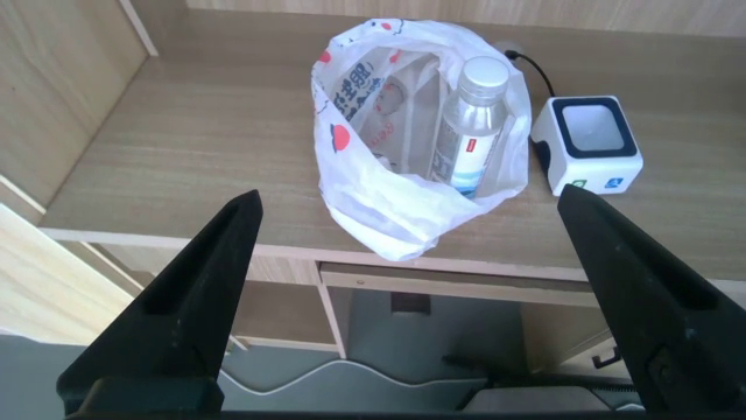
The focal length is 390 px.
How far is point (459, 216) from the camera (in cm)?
40.7
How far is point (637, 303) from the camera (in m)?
0.09
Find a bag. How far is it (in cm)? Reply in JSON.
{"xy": [387, 68], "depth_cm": 54.2}
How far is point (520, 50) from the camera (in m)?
0.65
